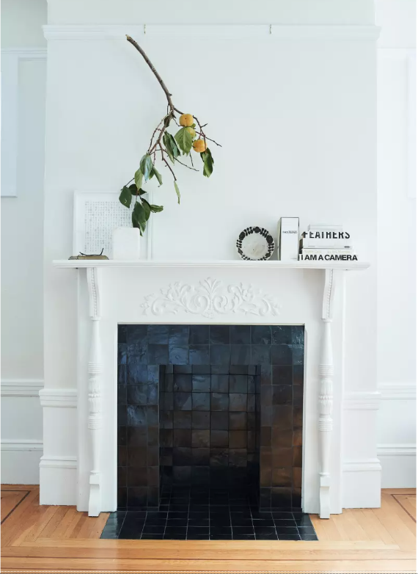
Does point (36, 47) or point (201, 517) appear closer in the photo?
point (201, 517)

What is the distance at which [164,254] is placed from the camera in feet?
8.03

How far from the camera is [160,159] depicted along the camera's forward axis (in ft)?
8.00

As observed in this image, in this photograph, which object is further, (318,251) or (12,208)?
(12,208)

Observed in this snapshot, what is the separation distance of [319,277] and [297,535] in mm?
1222

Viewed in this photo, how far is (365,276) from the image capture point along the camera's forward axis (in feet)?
8.12

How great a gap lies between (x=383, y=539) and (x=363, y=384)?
2.36ft

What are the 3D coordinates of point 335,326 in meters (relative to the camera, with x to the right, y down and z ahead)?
(0.64, 0.20, 2.39)

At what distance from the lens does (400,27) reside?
271cm

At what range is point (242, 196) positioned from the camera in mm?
2443

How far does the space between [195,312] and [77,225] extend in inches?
29.8

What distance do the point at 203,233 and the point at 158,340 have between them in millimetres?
598

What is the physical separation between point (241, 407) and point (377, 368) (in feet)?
2.54

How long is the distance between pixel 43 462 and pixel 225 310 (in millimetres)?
1248

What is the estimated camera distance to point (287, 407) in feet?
7.88

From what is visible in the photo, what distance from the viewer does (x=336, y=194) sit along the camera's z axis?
96.3 inches

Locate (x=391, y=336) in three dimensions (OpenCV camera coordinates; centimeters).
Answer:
(109, 29, 279)

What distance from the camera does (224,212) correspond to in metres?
2.44

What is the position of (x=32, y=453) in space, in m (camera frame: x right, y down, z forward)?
(-1.04, 0.98, 2.77)

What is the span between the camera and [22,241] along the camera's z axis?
2795 mm
